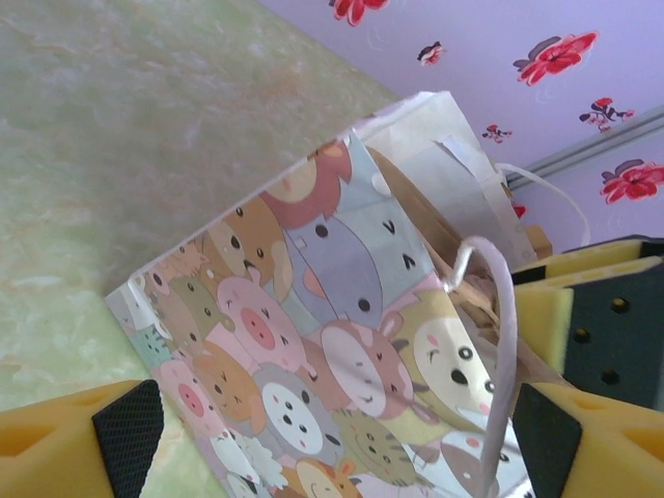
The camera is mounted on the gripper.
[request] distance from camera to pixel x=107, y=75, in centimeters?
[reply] 38.6 cm.
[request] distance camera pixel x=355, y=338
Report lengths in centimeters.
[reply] 18.9 cm.
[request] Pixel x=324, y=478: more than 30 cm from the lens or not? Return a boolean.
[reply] False
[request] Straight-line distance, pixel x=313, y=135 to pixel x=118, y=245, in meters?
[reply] 0.297 m.
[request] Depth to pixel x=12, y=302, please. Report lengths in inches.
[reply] 11.4 in.
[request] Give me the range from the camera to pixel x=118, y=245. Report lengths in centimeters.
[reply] 34.7 cm.
